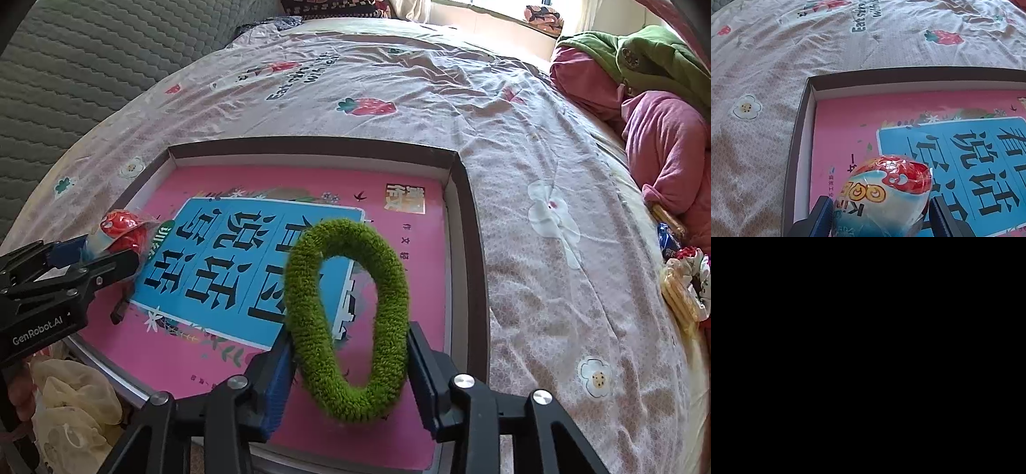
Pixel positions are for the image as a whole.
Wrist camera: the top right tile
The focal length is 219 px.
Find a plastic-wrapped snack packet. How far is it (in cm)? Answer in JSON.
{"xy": [881, 214], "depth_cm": 9.9}
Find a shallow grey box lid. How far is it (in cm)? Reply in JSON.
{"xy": [796, 146], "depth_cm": 15.3}
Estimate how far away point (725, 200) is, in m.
0.15
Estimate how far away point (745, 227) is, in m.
0.14
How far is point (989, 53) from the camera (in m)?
0.32
